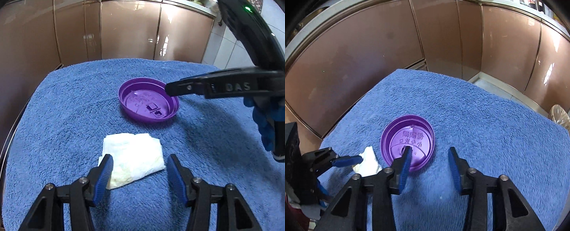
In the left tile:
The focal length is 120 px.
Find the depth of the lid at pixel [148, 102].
18.1 centimeters from the camera.
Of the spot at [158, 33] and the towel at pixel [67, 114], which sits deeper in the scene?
The spot at [158, 33] sits farther back.
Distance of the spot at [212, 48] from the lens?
Looks like 78.7 centimeters.
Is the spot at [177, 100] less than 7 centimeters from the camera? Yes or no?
No.
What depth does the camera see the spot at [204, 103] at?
20.8 centimeters or so.
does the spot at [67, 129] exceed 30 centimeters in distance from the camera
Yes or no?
No.
